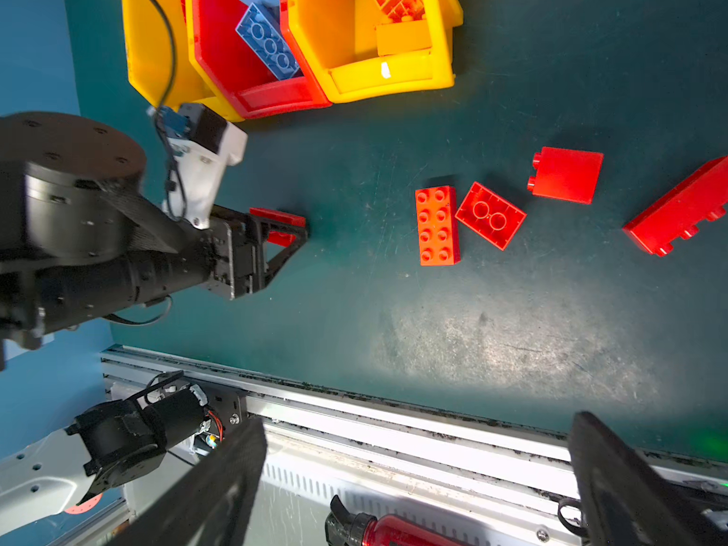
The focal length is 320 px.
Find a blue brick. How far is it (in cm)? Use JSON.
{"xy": [257, 28], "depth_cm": 31.2}
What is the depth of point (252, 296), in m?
0.407
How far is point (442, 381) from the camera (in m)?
0.306
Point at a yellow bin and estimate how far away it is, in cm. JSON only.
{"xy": [333, 16], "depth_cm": 27.9}
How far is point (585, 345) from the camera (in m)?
0.249
